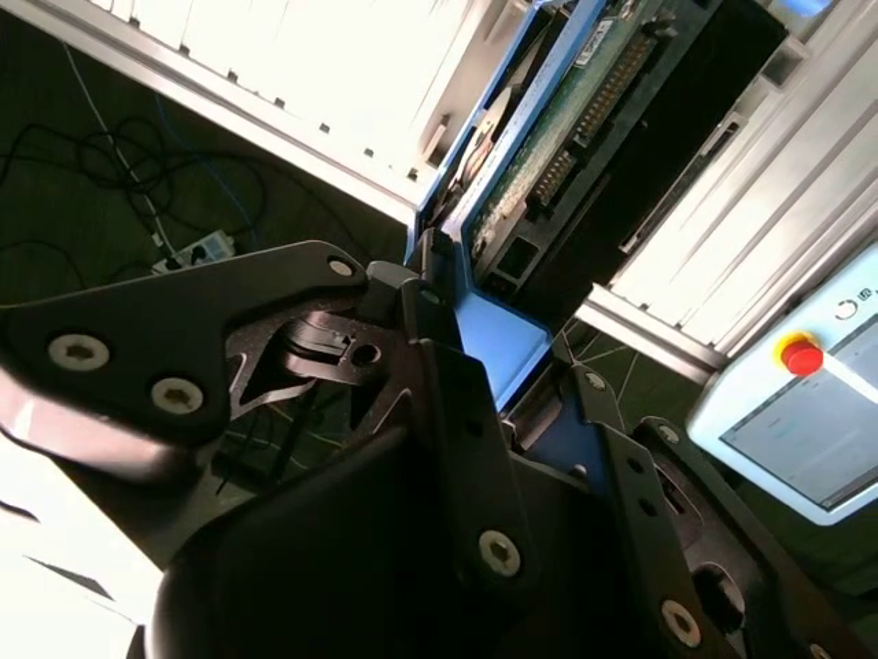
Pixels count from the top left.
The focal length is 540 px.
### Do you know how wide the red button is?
3 cm

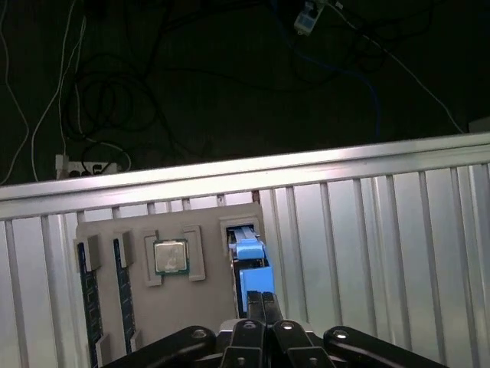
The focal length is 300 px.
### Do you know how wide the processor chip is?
4 cm

